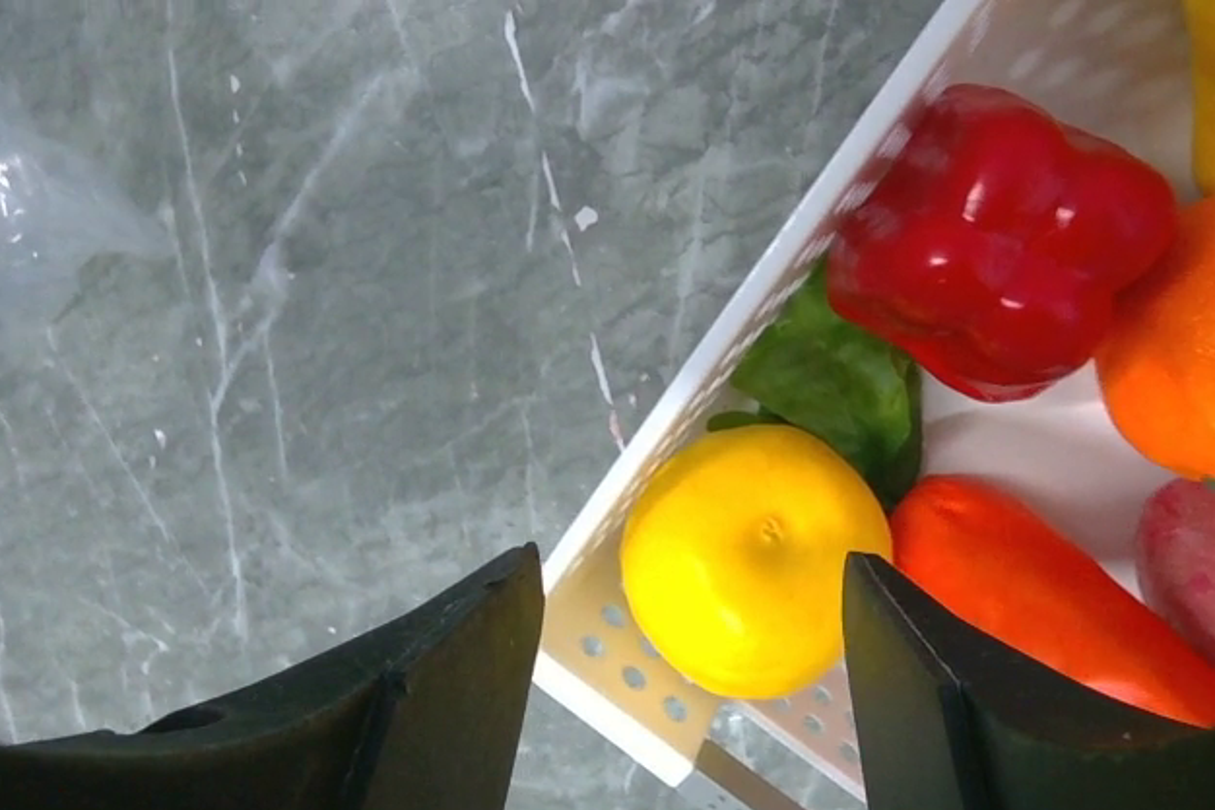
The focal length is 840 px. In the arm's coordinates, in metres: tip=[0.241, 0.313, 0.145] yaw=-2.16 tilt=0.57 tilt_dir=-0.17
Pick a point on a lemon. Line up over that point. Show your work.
Lemon: at (754, 513)
Where the gripper would land: (782, 429)
Error right in the image ≈ -0.002 m
Error up in the image ≈ -0.016 m
Image right, in the arm's axes = (cos(yaw), sin(yaw)) = (cos(-2.16), sin(-2.16)) = (-0.556, -0.831)
Image up, in the arm's axes = (-sin(yaw), cos(yaw)) = (0.831, -0.556)
Move = error right × image right + error up × image up = -0.002 × (-0.556, -0.831) + (-0.016) × (0.831, -0.556) = (-0.012, 0.011) m
Goal = tip + move = (0.241, 0.313) + (-0.012, 0.011) = (0.229, 0.324) m
Length of the move = √((-0.012)² + 0.011²) = 0.016 m
Lined up to begin with (within 0.02 m)? 0.016 < 0.02, so yes
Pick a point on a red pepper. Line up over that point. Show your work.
Red pepper: at (1010, 224)
Where the gripper would land: (782, 429)
Error right in the image ≈ 0.051 m
Error up in the image ≈ 0.056 m
Image right, in the arm's axes = (cos(yaw), sin(yaw)) = (cos(-2.16), sin(-2.16)) = (-0.556, -0.831)
Image up, in the arm's axes = (-sin(yaw), cos(yaw)) = (0.831, -0.556)
Move = error right × image right + error up × image up = 0.051 × (-0.556, -0.831) + 0.056 × (0.831, -0.556) = (0.018, -0.074) m
Goal = tip + move = (0.241, 0.313) + (0.018, -0.074) = (0.259, 0.239) m
Length of the move = √(0.018² + (-0.074)²) = 0.076 m
Lined up to begin with (within 0.02 m)? 0.076 ≥ 0.02, so no
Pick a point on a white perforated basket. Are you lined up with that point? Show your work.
White perforated basket: at (1089, 57)
Where the gripper would land: (782, 429)
Error right in the image ≈ 0.071 m
Error up in the image ≈ 0.092 m
Image right, in the arm's axes = (cos(yaw), sin(yaw)) = (cos(-2.16), sin(-2.16)) = (-0.556, -0.831)
Image up, in the arm's axes = (-sin(yaw), cos(yaw)) = (0.831, -0.556)
Move = error right × image right + error up × image up = 0.071 × (-0.556, -0.831) + 0.092 × (0.831, -0.556) = (0.037, -0.110) m
Goal = tip + move = (0.241, 0.313) + (0.037, -0.110) = (0.278, 0.203) m
Length of the move = √(0.037² + (-0.110)²) = 0.116 m
Lined up (within 0.02 m)? 0.116 ≥ 0.02, so no
